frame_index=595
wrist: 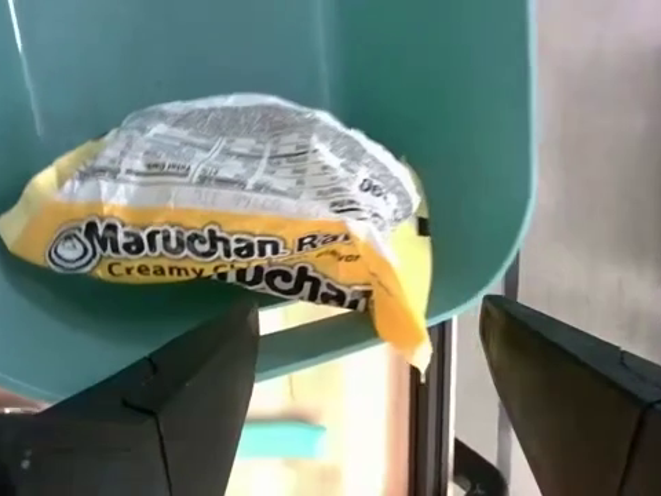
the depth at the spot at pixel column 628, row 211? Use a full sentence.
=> From the lens, the spot at pixel column 628, row 211 is about 1900 mm away.
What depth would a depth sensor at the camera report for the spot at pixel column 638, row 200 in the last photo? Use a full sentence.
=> The estimated depth of the spot at pixel column 638, row 200 in the last photo from the camera is 1924 mm.
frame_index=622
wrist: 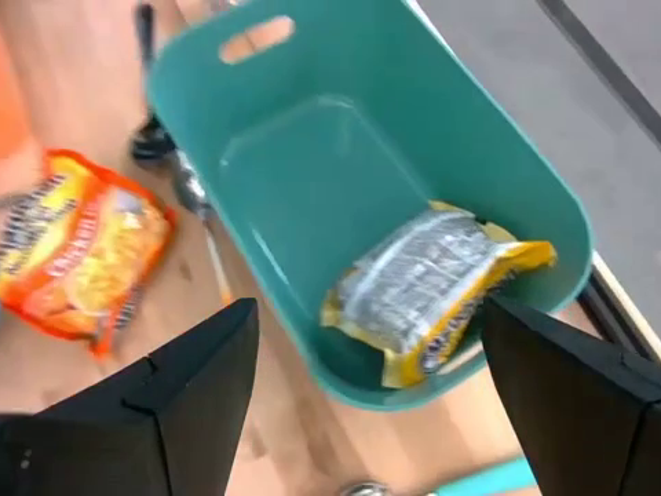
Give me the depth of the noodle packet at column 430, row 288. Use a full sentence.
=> The camera sees the noodle packet at column 430, row 288 at a depth of 286 mm.
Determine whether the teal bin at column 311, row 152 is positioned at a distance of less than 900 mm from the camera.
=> yes
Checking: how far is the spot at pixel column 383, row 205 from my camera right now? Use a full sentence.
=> The spot at pixel column 383, row 205 appears at a camera distance of 386 mm.
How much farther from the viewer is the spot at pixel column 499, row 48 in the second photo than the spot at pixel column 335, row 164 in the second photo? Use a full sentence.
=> The camera's distance to the spot at pixel column 499, row 48 in the second photo is greater than its distance to the spot at pixel column 335, row 164 in the second photo by 1150 mm.
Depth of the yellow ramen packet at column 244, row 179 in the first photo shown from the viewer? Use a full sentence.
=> The estimated depth of the yellow ramen packet at column 244, row 179 in the first photo shown from the camera is 129 mm.
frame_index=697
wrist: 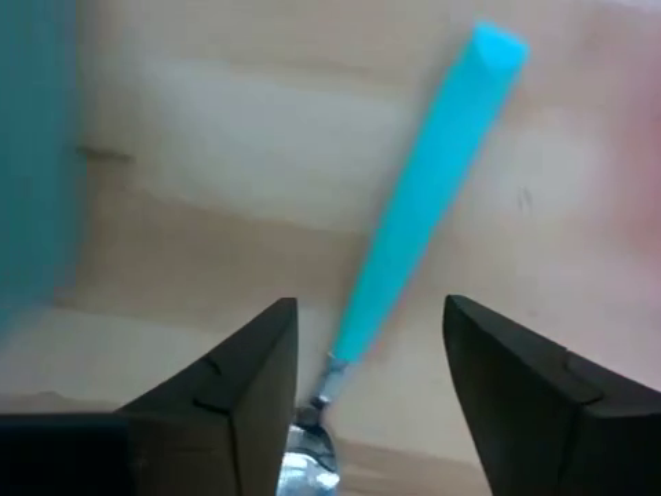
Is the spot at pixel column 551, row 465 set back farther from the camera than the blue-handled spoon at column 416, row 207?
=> no
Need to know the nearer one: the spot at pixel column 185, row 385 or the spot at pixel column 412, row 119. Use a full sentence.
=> The spot at pixel column 185, row 385 and the spot at pixel column 412, row 119 differ in depth, and the closer of them is the spot at pixel column 185, row 385.
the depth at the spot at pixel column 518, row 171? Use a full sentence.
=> The distance from the camera to the spot at pixel column 518, row 171 is 149 mm.
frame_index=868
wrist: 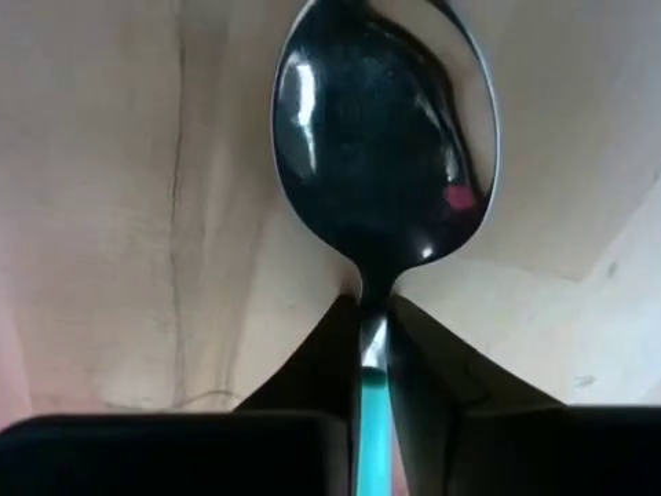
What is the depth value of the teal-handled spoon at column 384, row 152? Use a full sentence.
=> The distance from the camera to the teal-handled spoon at column 384, row 152 is 86 mm.
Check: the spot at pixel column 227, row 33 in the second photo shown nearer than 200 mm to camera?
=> no
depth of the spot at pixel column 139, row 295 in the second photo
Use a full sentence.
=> The spot at pixel column 139, row 295 in the second photo appears at a camera distance of 354 mm.
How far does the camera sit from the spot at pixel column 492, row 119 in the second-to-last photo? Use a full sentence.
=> The spot at pixel column 492, row 119 in the second-to-last photo is at a depth of 141 mm.
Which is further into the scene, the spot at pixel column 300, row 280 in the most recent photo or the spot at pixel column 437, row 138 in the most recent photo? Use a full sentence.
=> In terms of distance to the camera, between the spot at pixel column 300, row 280 in the most recent photo and the spot at pixel column 437, row 138 in the most recent photo the larger belongs to the spot at pixel column 300, row 280 in the most recent photo.
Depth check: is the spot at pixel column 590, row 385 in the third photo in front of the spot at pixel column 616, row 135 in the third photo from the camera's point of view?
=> yes
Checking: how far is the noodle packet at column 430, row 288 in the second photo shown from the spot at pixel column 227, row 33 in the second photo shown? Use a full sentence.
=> Going straight from the noodle packet at column 430, row 288 in the second photo shown to the spot at pixel column 227, row 33 in the second photo shown covers 225 mm.
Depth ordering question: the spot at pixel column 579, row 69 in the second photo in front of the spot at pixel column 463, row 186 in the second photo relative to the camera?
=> no
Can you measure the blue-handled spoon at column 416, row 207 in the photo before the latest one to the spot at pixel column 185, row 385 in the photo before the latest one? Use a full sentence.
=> A straight line from the blue-handled spoon at column 416, row 207 in the photo before the latest one to the spot at pixel column 185, row 385 in the photo before the latest one would be 102 mm long.
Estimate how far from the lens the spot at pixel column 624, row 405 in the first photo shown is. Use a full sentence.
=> As far as I can tell, the spot at pixel column 624, row 405 in the first photo shown is 66 mm from the camera.
